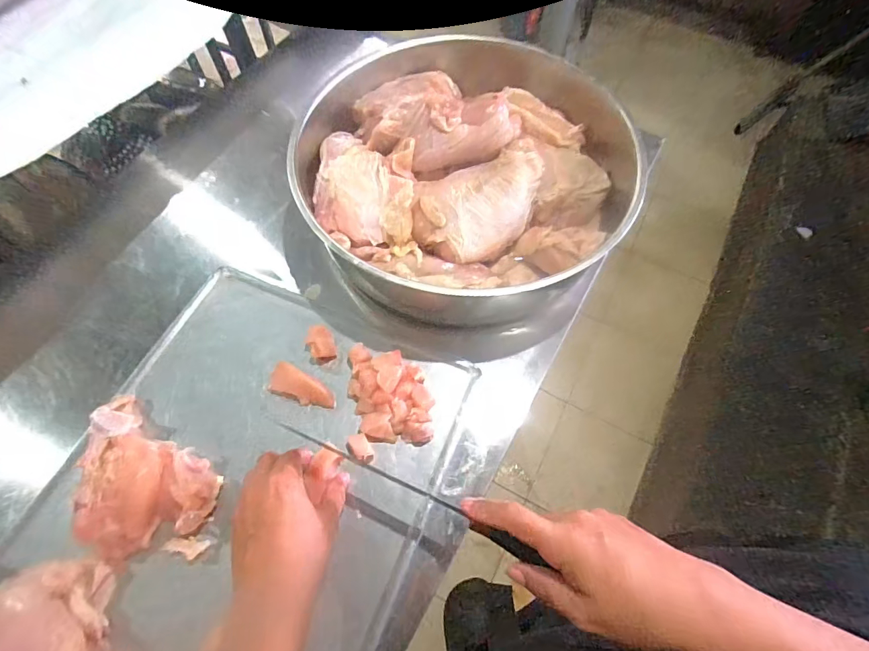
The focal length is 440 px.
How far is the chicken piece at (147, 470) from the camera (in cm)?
38.2
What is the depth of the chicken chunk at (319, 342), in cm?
46.1
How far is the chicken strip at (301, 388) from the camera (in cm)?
43.6
